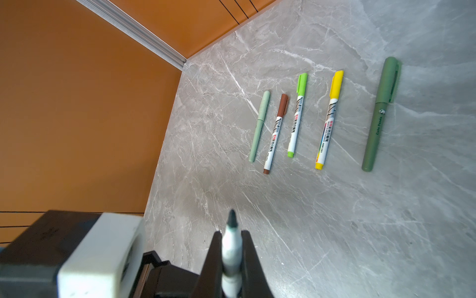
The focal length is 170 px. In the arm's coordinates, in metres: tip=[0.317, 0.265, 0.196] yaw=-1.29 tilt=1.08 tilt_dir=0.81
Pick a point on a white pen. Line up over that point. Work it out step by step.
White pen: pixel (231, 248)
Where the gripper would land: (329, 230)
Error right in the image ≈ 0.012 m (measured parallel to the ground, though from here the point appears left of the landing spot)
Error up in the image ≈ -0.001 m
Image right, in the arm's axes = (cos(yaw), sin(yaw)) = (cos(-1.29), sin(-1.29)) = (0.277, -0.961)
Image up, in the arm's axes = (-sin(yaw), cos(yaw)) = (0.961, 0.277)
Move = error right × image right + error up × image up = 0.012 × (0.277, -0.961) + (-0.001) × (0.961, 0.277) = (0.002, -0.012) m
Goal = tip + move = (0.317, 0.265) + (0.002, -0.012) = (0.319, 0.253) m
Distance to move = √(0.002² + (-0.012)²) = 0.012 m
Lined up already (within 0.02 m)? 0.012 < 0.02, so yes
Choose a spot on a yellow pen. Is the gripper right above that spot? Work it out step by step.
Yellow pen: pixel (329, 121)
Where the gripper would land: (329, 230)
Error right in the image ≈ 0.029 m
Error up in the image ≈ 0.136 m
Image right, in the arm's axes = (cos(yaw), sin(yaw)) = (cos(-1.29), sin(-1.29)) = (0.277, -0.961)
Image up, in the arm's axes = (-sin(yaw), cos(yaw)) = (0.961, 0.277)
Move = error right × image right + error up × image up = 0.029 × (0.277, -0.961) + 0.136 × (0.961, 0.277) = (0.139, 0.010) m
Goal = tip + move = (0.317, 0.265) + (0.139, 0.010) = (0.456, 0.275) m
Distance to move = √(0.139² + 0.010²) = 0.139 m
Lined up (within 0.02 m)? 0.139 ≥ 0.02, so no
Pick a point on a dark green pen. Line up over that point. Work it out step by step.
Dark green pen: pixel (379, 116)
Where the gripper would land: (329, 230)
Error right in the image ≈ 0.083 m
Error up in the image ≈ 0.122 m
Image right, in the arm's axes = (cos(yaw), sin(yaw)) = (cos(-1.29), sin(-1.29)) = (0.277, -0.961)
Image up, in the arm's axes = (-sin(yaw), cos(yaw)) = (0.961, 0.277)
Move = error right × image right + error up × image up = 0.083 × (0.277, -0.961) + 0.122 × (0.961, 0.277) = (0.140, -0.046) m
Goal = tip + move = (0.317, 0.265) + (0.140, -0.046) = (0.457, 0.219) m
Distance to move = √(0.140² + (-0.046)²) = 0.147 m
Lined up already (within 0.02 m)? 0.147 ≥ 0.02, so no
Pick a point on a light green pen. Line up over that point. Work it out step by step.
Light green pen: pixel (296, 116)
Where the gripper would land: (329, 230)
Error right in the image ≈ -0.016 m
Error up in the image ≈ 0.163 m
Image right, in the arm's axes = (cos(yaw), sin(yaw)) = (cos(-1.29), sin(-1.29)) = (0.277, -0.961)
Image up, in the arm's axes = (-sin(yaw), cos(yaw)) = (0.961, 0.277)
Move = error right × image right + error up × image up = -0.016 × (0.277, -0.961) + 0.163 × (0.961, 0.277) = (0.152, 0.061) m
Goal = tip + move = (0.317, 0.265) + (0.152, 0.061) = (0.469, 0.326) m
Distance to move = √(0.152² + 0.061²) = 0.164 m
Lined up already (within 0.02 m)? 0.164 ≥ 0.02, so no
